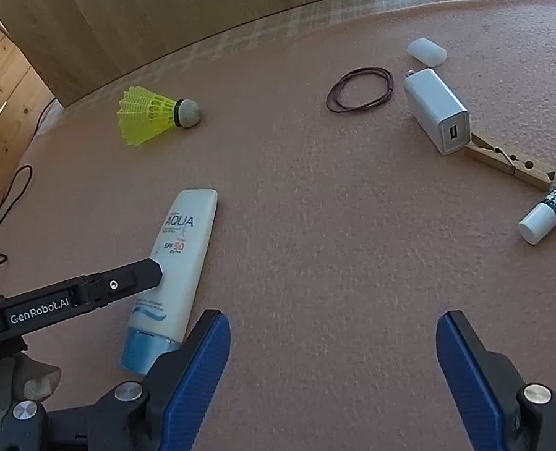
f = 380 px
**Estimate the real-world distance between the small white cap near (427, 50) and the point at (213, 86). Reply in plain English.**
The real-world distance between the small white cap near (427, 50) and the point at (213, 86) is approximately 222 millimeters.

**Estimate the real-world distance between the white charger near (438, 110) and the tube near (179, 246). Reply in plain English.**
The real-world distance between the white charger near (438, 110) and the tube near (179, 246) is approximately 192 millimeters.

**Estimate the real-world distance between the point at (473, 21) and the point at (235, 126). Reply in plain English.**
The real-world distance between the point at (473, 21) and the point at (235, 126) is approximately 234 millimeters.

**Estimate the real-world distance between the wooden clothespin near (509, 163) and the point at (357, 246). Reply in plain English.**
The real-world distance between the wooden clothespin near (509, 163) and the point at (357, 246) is approximately 105 millimeters.

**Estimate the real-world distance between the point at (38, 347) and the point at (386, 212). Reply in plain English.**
The real-world distance between the point at (38, 347) and the point at (386, 212) is approximately 363 millimeters.

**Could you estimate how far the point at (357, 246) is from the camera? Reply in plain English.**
From the viewpoint of this photo, the point at (357, 246) is 226 millimeters away.

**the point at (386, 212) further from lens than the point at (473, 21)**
no

